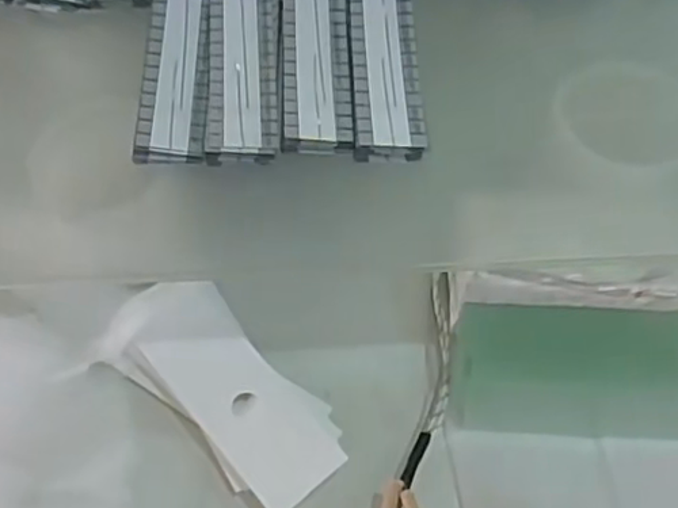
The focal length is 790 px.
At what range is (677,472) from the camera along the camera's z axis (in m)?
0.456

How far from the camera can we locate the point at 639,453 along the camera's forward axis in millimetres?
461

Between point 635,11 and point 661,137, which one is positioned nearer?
point 661,137

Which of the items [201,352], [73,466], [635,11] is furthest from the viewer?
[635,11]

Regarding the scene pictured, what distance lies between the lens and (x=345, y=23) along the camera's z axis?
495mm

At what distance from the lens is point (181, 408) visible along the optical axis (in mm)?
466

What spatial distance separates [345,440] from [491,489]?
8.9 cm

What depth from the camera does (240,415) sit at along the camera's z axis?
0.456m

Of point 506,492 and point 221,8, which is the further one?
point 221,8

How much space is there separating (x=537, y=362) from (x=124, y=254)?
262mm

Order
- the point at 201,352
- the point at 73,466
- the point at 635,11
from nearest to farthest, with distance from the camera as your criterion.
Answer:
the point at 73,466, the point at 201,352, the point at 635,11

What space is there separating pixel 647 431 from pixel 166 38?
375 millimetres

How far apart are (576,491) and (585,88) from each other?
0.240 m

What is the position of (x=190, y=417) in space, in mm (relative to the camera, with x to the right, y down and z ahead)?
(-88, 97, 464)

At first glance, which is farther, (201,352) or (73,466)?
(201,352)

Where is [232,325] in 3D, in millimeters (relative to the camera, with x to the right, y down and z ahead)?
(-66, 45, 488)

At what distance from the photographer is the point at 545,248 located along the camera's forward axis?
45.3 cm

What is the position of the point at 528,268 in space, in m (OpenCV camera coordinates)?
(0.108, 0.009, 0.452)

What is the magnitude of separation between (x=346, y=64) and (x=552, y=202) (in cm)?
14.8

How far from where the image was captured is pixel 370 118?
453 millimetres

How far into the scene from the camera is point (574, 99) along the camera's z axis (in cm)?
48.1

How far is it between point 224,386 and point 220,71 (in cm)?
19.0

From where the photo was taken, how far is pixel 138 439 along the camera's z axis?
1.487 feet
